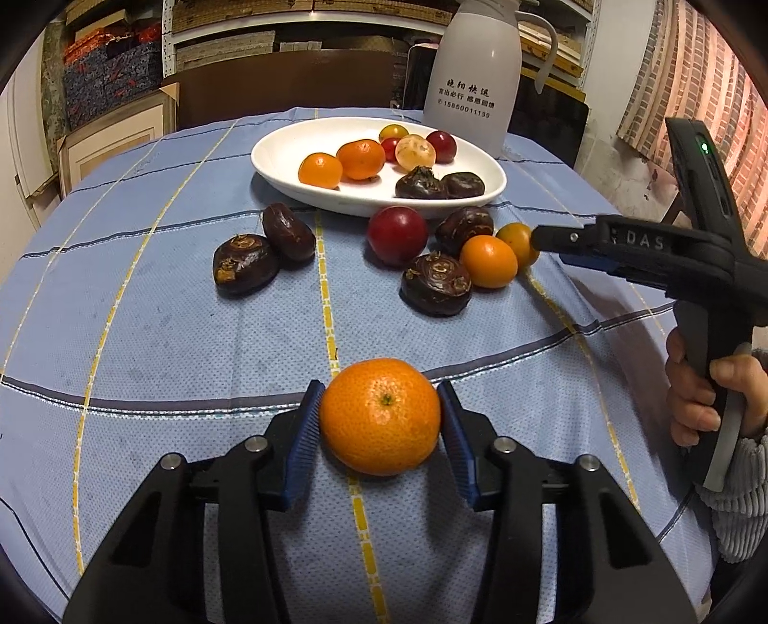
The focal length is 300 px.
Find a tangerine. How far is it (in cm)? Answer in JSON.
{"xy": [379, 412], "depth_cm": 9.1}
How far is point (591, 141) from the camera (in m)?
1.06
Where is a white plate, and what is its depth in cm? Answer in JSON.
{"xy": [278, 154], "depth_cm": 26.6}
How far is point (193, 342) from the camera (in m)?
0.14
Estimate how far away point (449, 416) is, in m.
0.09
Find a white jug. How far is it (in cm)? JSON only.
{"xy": [489, 83], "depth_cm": 29.3}
